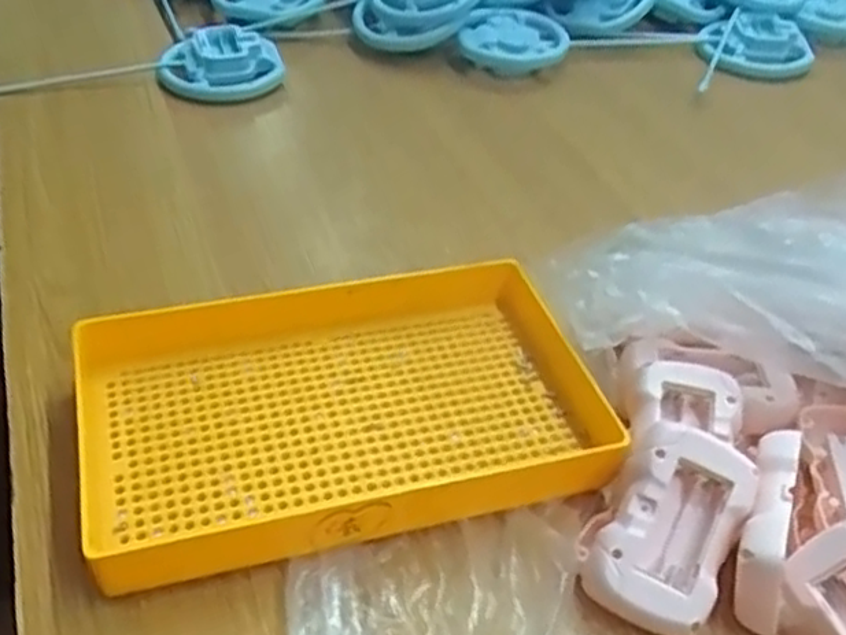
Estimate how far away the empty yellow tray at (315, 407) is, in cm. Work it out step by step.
Edge pixels: (79, 516), (608, 400)
Physical size: about 26.8 cm
Size in the image = sqrt((608 - 79)^2 + (516 - 400)^2) = 542 px
Focal length: about 880 px
Depth = focal length * physical size / size in the image = 880 * 26.8 / 542 = 43.5 cm
